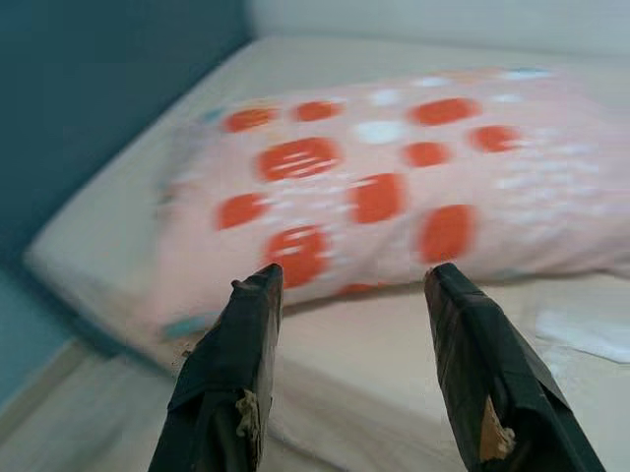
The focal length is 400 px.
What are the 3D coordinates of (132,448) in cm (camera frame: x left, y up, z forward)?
(39.1, -46.0, 84.2)

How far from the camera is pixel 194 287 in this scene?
41.2 cm

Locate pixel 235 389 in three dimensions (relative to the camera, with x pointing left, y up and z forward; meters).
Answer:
(0.013, -0.025, 0.063)

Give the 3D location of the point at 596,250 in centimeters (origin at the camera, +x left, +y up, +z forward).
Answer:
(-29.2, -2.0, 41.9)

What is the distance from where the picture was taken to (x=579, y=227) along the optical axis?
0.404 meters

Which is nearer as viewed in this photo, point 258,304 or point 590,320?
point 258,304

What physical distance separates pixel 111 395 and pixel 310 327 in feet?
2.256

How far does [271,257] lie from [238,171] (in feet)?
0.396

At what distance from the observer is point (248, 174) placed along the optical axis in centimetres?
46.2

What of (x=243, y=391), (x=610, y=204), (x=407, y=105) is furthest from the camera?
(x=407, y=105)

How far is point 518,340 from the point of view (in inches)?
2.84

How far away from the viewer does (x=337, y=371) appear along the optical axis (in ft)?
1.517

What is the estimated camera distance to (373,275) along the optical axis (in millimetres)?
435

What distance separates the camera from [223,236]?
0.419 meters

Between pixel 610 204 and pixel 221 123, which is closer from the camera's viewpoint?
pixel 610 204

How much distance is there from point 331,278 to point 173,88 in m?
0.703

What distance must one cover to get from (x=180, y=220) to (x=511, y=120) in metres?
0.396

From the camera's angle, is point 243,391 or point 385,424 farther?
point 385,424

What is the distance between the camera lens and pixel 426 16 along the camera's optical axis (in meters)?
0.927

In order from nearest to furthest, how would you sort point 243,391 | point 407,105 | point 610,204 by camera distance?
point 243,391, point 610,204, point 407,105

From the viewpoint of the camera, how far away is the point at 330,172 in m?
0.441

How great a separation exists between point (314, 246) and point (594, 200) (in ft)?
0.942

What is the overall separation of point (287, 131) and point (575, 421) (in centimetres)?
46.8
